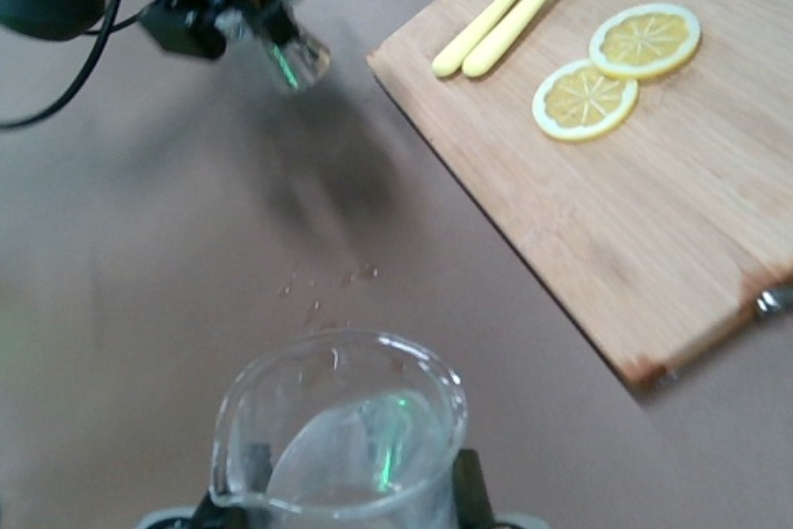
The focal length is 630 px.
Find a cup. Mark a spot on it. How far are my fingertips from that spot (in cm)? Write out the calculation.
Where the fingertips would meet: at (358, 482), depth ≈ 16.4 cm
Cup: at (340, 430), depth ≈ 19.1 cm
Forward = object depth - fingertip depth = 19.1 - 16.4 = 2.7 cm
Right of the fingertips ≈ -0.7 cm
Down from the fingertips ≈ -0.6 cm
Total distance = √(forward² + right² + down²) = √(2.7² + (-0.7)² + (-0.6)²) = 2.9 cm
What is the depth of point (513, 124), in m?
0.371
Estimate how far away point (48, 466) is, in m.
0.455
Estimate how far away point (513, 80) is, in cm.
38.9
